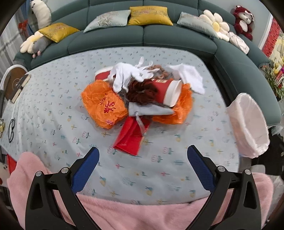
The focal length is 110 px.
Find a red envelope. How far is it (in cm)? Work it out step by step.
Position in the image: (130, 137)
Opposite edges: (121, 128), (143, 137)
Apparent size = √((143 − 121)² + (137 − 128)²) = 24 px
Physical size ≈ 5.3 cm
Distance = focal length × physical size / apparent size = 110 × 5.3 / 24 = 24.3 cm
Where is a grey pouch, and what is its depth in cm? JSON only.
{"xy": [151, 109], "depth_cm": 23.9}
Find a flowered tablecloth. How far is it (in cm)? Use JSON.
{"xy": [53, 113], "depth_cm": 26.6}
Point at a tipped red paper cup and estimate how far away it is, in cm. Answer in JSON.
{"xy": [168, 92], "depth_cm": 24.3}
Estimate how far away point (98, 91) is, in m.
0.26
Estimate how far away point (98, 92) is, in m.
0.26
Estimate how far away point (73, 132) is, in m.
0.24
